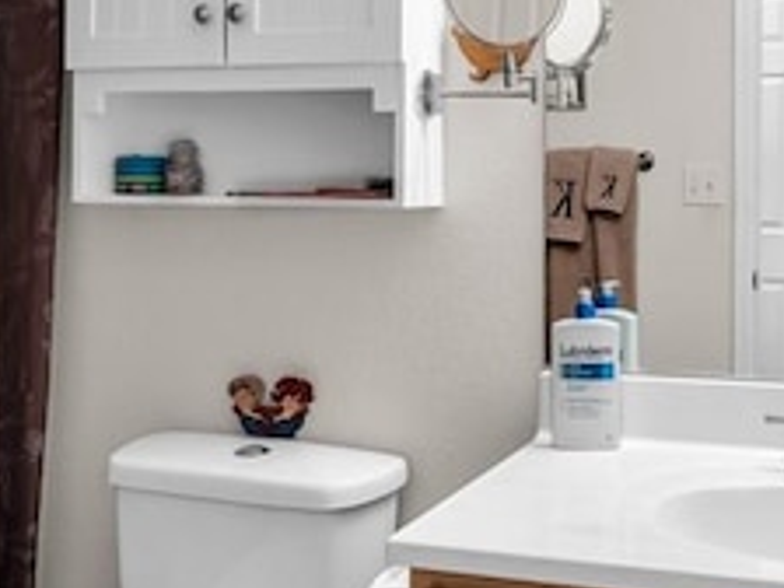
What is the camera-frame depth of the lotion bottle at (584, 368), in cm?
168.3
